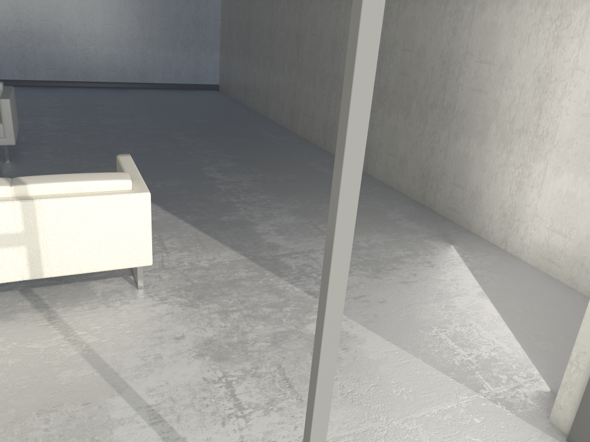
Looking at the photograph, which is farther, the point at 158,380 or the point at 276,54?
the point at 276,54

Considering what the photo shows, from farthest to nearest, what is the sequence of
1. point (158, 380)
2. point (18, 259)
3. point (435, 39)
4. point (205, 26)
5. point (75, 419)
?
point (205, 26), point (435, 39), point (18, 259), point (158, 380), point (75, 419)

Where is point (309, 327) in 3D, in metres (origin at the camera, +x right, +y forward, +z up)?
(0.08, 2.72, -0.57)

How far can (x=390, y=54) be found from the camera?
196 inches

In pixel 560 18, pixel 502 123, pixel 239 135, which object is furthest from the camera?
pixel 239 135

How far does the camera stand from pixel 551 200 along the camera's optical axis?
11.4ft

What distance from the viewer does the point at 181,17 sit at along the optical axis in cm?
947

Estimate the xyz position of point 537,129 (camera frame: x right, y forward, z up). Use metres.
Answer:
(1.68, 3.53, 0.63)

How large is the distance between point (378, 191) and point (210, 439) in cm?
342

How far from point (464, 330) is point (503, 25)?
2.30 metres

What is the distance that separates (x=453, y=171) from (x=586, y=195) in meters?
1.22

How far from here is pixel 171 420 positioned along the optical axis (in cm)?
203

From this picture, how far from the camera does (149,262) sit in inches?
113

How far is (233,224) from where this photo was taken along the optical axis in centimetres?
394

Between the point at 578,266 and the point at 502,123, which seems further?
the point at 502,123

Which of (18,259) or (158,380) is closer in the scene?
(158,380)

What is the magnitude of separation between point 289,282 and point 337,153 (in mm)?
2164

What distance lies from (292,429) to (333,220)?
1260mm

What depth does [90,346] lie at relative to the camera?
2.42 metres

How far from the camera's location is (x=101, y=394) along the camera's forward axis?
7.00 feet

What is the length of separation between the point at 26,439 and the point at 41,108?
6481mm

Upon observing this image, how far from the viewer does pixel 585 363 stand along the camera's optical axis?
6.65ft

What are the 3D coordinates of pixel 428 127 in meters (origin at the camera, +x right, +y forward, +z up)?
(1.20, 4.57, 0.84)
